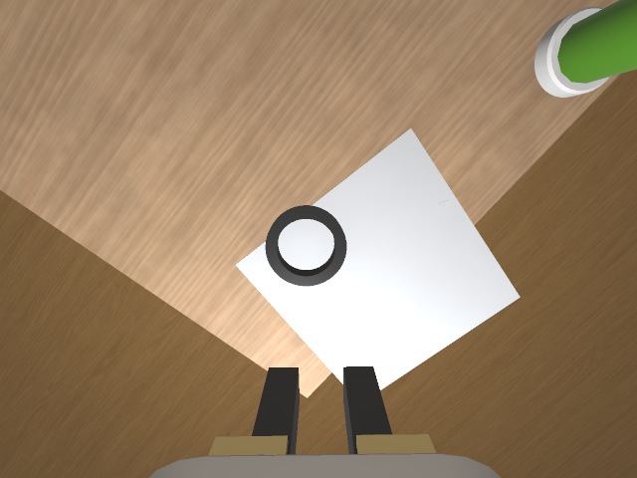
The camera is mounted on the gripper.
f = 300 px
fingers to the roll of tape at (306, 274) how far ~25.9 cm
Give the distance from the end effector fingertips to the spot at (54, 189). ~43.0 cm
How much left-right adjustment before the fingers are lined up with the spot at (267, 30)? 6.0 cm left
To grab the spot at (243, 78), do I steer left or right? left
From this vantage point, how far off is the spot at (267, 30)? ~34.2 cm
The spot at (243, 78): still ahead of the fingertips after they advance 15 cm in the direction they face? (yes/no) yes
